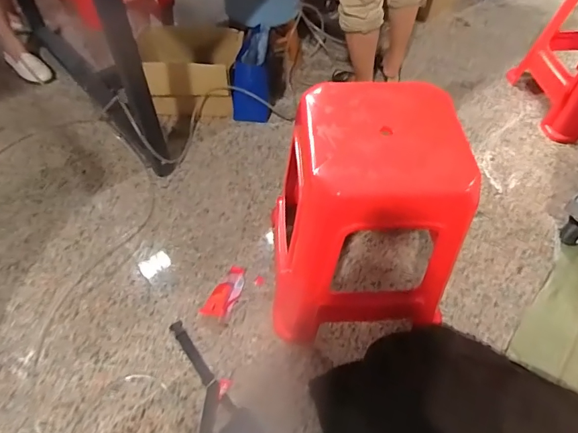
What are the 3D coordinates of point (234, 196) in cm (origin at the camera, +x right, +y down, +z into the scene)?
(-17.1, -6.7, 133.9)

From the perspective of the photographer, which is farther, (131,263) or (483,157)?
(483,157)

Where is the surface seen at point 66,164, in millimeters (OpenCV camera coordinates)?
(-725, -172, 1397)

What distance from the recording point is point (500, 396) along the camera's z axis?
2.588 ft

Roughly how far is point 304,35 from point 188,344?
140.2cm

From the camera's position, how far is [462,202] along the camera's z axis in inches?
28.65

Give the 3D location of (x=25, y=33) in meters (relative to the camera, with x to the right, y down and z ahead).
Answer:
(-1.128, -0.789, 1.821)

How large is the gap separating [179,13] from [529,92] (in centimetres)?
186.1

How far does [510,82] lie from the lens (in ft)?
5.565

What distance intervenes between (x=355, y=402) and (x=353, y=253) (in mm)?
477

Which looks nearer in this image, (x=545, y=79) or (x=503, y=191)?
(x=503, y=191)

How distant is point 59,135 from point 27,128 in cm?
18.8

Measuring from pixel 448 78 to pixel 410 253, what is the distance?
2.930 feet

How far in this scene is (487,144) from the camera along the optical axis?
1.545 m

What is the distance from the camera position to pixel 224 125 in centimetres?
154.4

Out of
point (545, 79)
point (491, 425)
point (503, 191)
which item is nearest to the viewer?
point (491, 425)

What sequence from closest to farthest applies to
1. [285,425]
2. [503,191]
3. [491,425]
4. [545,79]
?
[491,425] → [285,425] → [503,191] → [545,79]

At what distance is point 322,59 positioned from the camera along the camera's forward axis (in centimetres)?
179.6

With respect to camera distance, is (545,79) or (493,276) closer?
(493,276)

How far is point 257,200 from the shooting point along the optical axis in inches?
52.46

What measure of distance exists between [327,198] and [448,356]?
467 mm

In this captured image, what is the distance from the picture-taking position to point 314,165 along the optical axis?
738 mm

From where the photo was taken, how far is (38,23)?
177.8 cm
